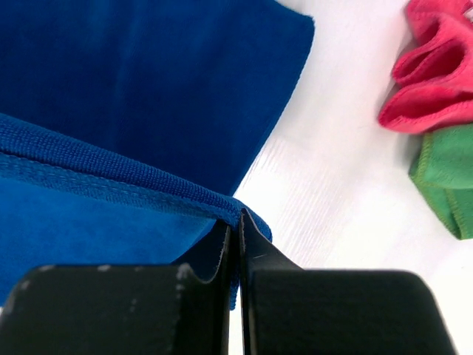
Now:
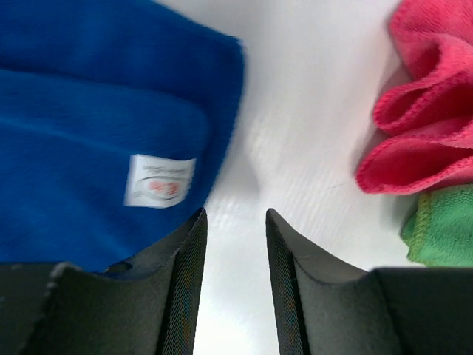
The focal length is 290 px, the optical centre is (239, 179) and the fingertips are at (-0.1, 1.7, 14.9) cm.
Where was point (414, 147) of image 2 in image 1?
[422, 92]
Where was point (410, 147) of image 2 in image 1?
[419, 92]
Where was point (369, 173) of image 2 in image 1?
[388, 115]
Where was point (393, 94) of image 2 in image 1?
[407, 57]
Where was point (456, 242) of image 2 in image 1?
[450, 163]
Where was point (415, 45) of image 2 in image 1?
[423, 22]
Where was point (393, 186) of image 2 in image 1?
[406, 118]
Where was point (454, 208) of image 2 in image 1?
[449, 139]
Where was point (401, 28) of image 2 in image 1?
[414, 11]
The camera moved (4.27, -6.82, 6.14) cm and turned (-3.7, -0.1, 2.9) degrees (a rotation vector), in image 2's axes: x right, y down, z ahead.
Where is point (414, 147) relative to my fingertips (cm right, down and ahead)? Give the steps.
Same point in image 1: (422, 92)
Lens distortion: small
Corrected for the turn = (422, 92) rotated by (3.7, 0.1, -2.9) degrees = (422, 62)
Shift in y = 62 − 147 = -85 px
Pixels from centre = 62 − 179 = -117 px
Depth = (focal length × move down − pixels from centre × move ahead) / shift = (290 × (-6.82) − (-117) × 6.14) / (-85) = (-1977.8 − (-718.38)) / (-85) = -1259.42 / (-85) = 14.8 cm
Right of the camera = (x − centre x) × depth / focal length = (414 − 239) × 14.8 / 290 = 8.9 cm
Down from the camera = (y − centre y) × depth / focal length = (147 − 179) × 14.8 / 290 = -1.6 cm
From the fingertips = (right, down, depth) − fingertips = (8.9, -1.6, 14.8) − (-0.1, 1.7, 14.9) = (9.0, -3.3, -0.1) cm
Between the fingers? no
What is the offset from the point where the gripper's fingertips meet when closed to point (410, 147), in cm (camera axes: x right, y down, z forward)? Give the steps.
Same point in image 1: (419, 92)
Lens distortion: small
Corrected for the turn = (419, 92) rotated by (3.7, 0.1, -2.9) degrees = (419, 62)
Shift in y = 62 − 147 = -85 px
Pixels from centre = 62 − 179 = -117 px
Depth = (focal length × move down − pixels from centre × move ahead) / shift = (290 × (-6.82) − (-117) × 6.14) / (-85) = (-1977.8 − (-718.38)) / (-85) = -1259.42 / (-85) = 14.8 cm
Right of the camera = (x − centre x) × depth / focal length = (410 − 239) × 14.8 / 290 = 8.7 cm
Down from the camera = (y − centre y) × depth / focal length = (147 − 179) × 14.8 / 290 = -1.6 cm
From the fingertips = (right, down, depth) − fingertips = (8.7, -1.6, 14.8) − (-0.1, 1.7, 14.9) = (8.8, -3.3, -0.1) cm
Between the fingers? no
